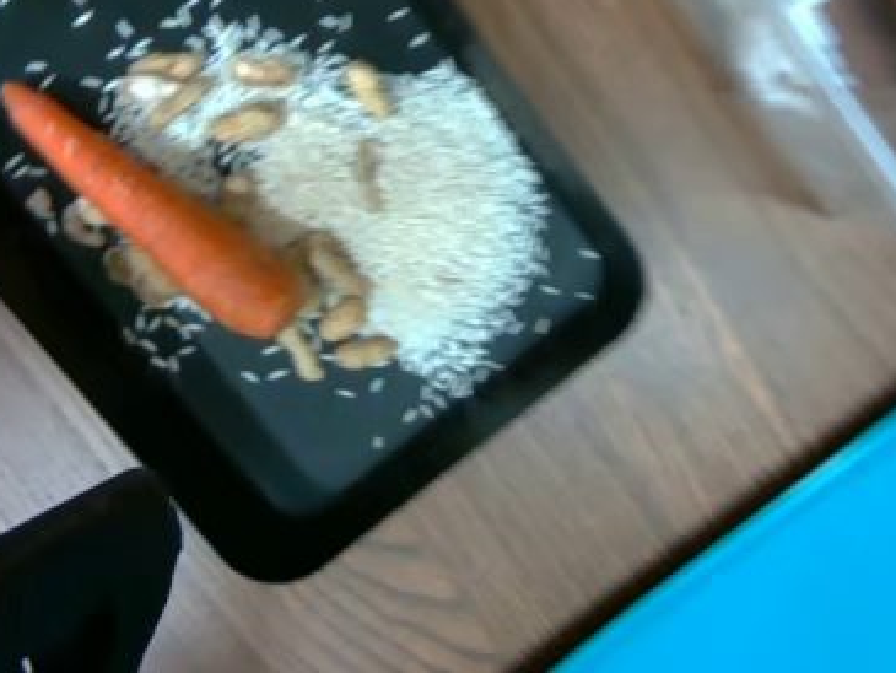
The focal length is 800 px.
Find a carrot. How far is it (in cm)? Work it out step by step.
Pixel: (229, 276)
Endpoints: (2, 88), (289, 323)
Size in the image = sqrt((289 - 2)^2 + (323 - 88)^2) = 371 px
True size ≈ 13.7 cm
Depth = focal length * true size / size in the image = 800 * 13.7 / 371 = 29.5 cm
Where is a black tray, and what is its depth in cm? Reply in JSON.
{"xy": [268, 455], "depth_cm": 32.3}
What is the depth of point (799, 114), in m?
0.314
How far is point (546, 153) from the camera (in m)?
0.320
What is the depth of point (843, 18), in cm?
34.2
